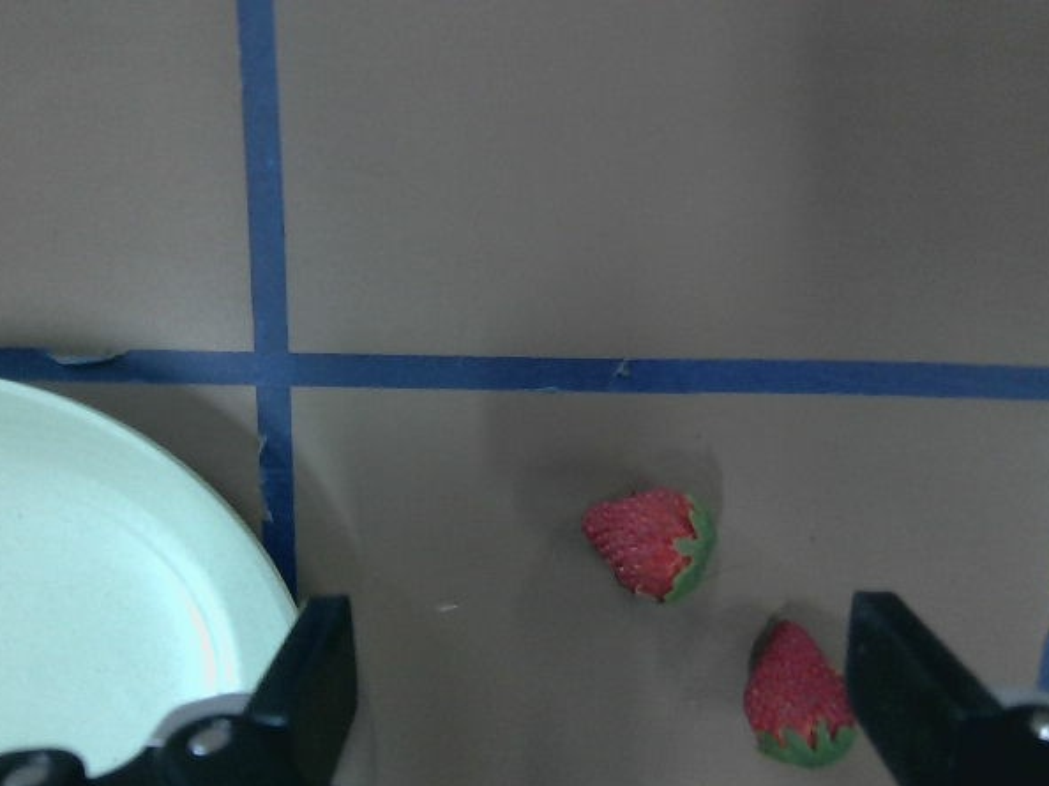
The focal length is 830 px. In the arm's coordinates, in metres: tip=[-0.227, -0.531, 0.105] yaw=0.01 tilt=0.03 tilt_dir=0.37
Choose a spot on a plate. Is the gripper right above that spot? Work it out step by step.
Plate: at (122, 599)
Going straight down, the gripper lands at: (576, 496)
Offset right in the picture ~ -0.134 m
Offset up in the picture ~ -0.028 m
Picture right, in the arm's axes = (cos(yaw), sin(yaw)) = (cos(0.01), sin(0.01)) = (1.000, 0.010)
Picture up, in the arm's axes = (-sin(yaw), cos(yaw)) = (-0.010, 1.000)
Move = offset right * picture right + offset up * picture up = -0.134 * (1.000, 0.010) + (-0.028) * (-0.010, 1.000) = (-0.134, -0.029) m
New position = tip + move = (-0.227, -0.531) + (-0.134, -0.029) = (-0.361, -0.560) m
Distance to move = sqrt((-0.134)**2 + (-0.029)**2) = 0.137 m
Lined up (within 0.02 m)? 0.137 >= 0.02, so no
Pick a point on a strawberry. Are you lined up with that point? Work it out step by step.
Strawberry: at (656, 537)
Going straight down, the gripper lands at: (576, 496)
Offset right in the picture ~ 0.020 m
Offset up in the picture ~ -0.005 m
Picture right, in the arm's axes = (cos(yaw), sin(yaw)) = (cos(0.01), sin(0.01)) = (1.000, 0.010)
Picture up, in the arm's axes = (-sin(yaw), cos(yaw)) = (-0.010, 1.000)
Move = offset right * picture right + offset up * picture up = 0.020 * (1.000, 0.010) + (-0.005) * (-0.010, 1.000) = (0.020, -0.005) m
New position = tip + move = (-0.227, -0.531) + (0.020, -0.005) = (-0.207, -0.536) m
Distance to move = sqrt(0.020**2 + (-0.005)**2) = 0.021 m
Lined up (within 0.02 m)? 0.021 >= 0.02, so no
